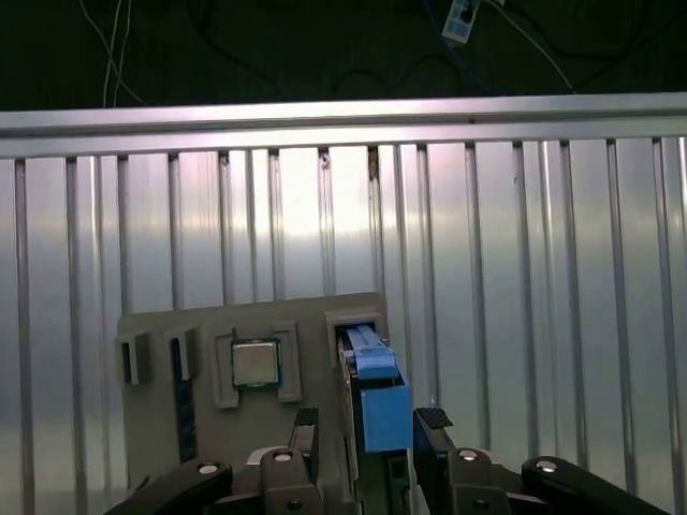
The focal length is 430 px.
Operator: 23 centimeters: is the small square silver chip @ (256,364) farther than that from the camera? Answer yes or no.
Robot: yes
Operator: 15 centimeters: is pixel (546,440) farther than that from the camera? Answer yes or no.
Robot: yes
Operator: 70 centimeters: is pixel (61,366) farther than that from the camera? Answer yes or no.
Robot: no
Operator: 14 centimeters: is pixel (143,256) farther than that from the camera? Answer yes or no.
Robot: yes
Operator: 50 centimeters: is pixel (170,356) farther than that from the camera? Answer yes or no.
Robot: no
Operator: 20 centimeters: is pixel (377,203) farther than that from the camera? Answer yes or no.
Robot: yes
